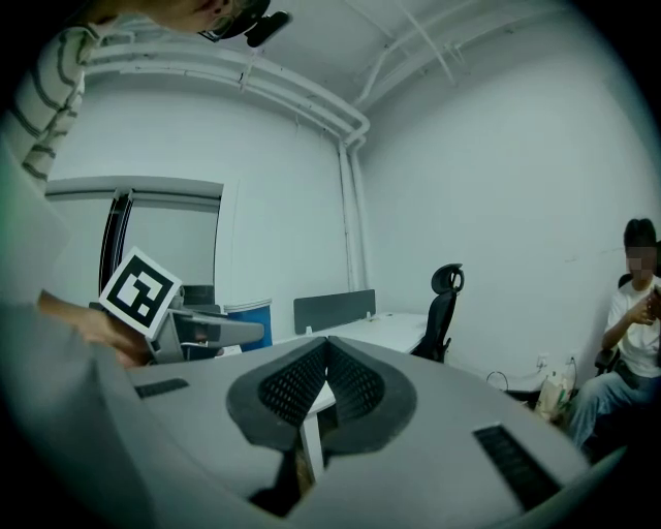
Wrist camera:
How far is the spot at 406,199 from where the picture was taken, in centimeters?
It's roughly 134.6 cm from the lens.
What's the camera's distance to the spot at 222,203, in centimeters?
It's roughly 86.6 cm from the lens.
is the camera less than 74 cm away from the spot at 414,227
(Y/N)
N
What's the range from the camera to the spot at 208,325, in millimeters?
Its depth is about 137 mm.
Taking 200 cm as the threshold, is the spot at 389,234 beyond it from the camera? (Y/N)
N
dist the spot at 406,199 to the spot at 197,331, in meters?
Straight line: 1.652 m.
